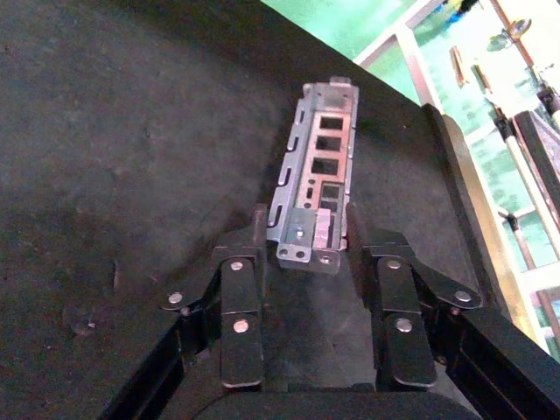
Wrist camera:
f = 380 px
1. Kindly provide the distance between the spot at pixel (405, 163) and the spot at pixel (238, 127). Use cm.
17.6 centimeters.
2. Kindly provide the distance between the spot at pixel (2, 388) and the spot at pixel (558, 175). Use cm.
102.8 centimeters.
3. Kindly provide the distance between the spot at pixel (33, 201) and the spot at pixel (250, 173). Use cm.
9.4 centimeters.
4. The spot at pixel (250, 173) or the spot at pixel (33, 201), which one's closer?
The spot at pixel (33, 201).
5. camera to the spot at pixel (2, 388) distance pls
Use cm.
10.1 centimeters.
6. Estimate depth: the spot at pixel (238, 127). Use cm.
19.6 centimeters.
